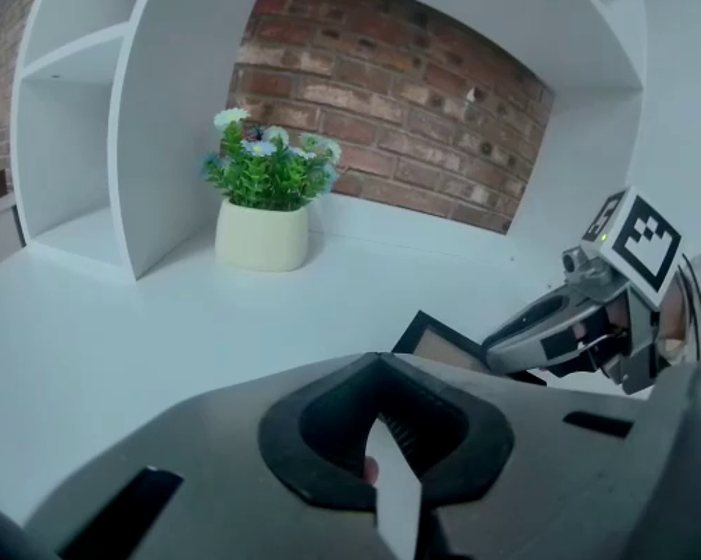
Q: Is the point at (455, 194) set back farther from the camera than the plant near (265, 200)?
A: Yep.
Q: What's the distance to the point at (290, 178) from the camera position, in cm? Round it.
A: Estimated at 24 cm.
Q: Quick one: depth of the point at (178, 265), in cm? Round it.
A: 22 cm, roughly.
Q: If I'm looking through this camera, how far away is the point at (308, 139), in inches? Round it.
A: It's about 10 in away.
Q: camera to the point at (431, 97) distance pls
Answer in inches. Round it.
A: Close to 13 in.
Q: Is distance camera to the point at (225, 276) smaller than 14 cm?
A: Nope.
